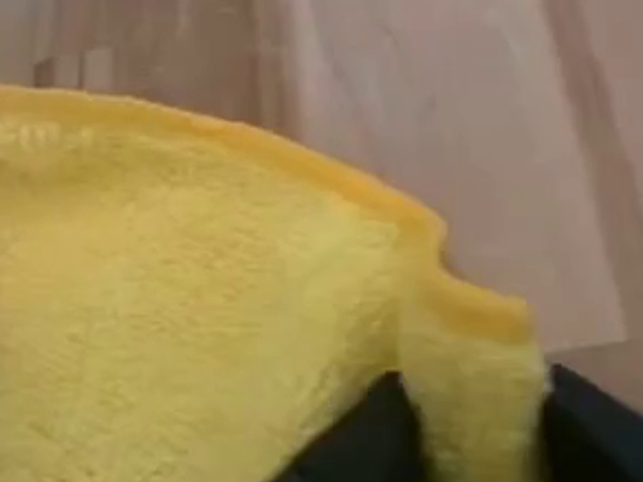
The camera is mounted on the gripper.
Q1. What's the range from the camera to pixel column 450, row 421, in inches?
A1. 3.5

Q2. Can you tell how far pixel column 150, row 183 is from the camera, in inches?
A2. 4.9

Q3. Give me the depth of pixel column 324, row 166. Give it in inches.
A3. 4.6

